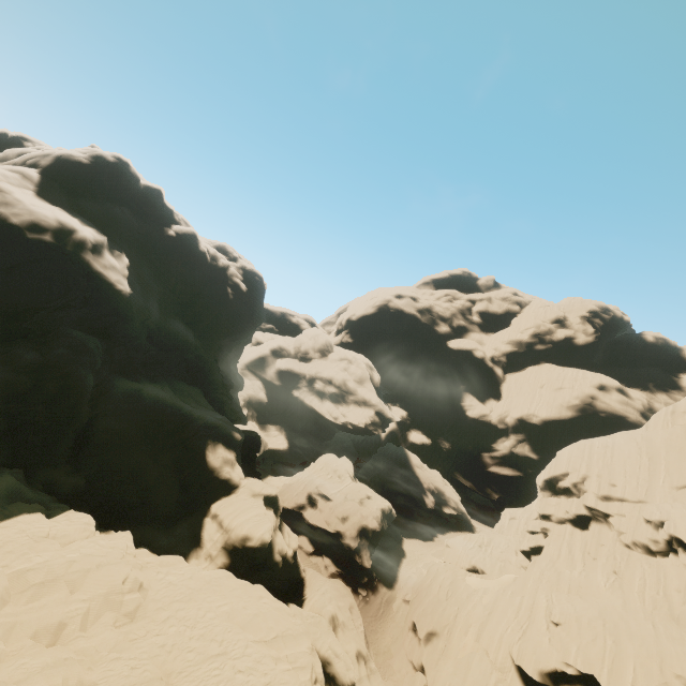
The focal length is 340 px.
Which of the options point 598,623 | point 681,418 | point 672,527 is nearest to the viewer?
point 598,623

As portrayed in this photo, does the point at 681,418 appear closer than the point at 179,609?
No

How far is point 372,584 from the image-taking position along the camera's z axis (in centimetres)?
4197

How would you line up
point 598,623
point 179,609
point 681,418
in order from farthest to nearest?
point 681,418 > point 598,623 > point 179,609

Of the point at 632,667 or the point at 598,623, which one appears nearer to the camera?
the point at 632,667

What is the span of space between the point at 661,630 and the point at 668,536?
32.1 feet

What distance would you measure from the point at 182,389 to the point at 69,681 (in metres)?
29.2

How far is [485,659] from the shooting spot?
101ft

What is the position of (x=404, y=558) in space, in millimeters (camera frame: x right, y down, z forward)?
(8833, 30953, 49156)

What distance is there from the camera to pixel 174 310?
43688 mm

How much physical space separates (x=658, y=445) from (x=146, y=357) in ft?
205

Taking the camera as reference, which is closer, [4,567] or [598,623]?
[4,567]

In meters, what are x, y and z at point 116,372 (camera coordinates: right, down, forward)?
(-23.19, 3.02, 35.09)

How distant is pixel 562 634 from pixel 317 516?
27.9 meters

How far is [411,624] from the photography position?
35500 millimetres

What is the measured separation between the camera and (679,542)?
104 feet

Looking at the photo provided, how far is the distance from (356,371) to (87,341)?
180ft

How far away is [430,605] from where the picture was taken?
36.4 metres

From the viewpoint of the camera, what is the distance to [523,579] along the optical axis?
131 feet

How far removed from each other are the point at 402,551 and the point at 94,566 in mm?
44021

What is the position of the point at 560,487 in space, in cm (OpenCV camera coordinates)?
(3032, 2014, 4791)

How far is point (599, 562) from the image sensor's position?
37281mm

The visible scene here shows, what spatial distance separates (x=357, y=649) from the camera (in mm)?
28438
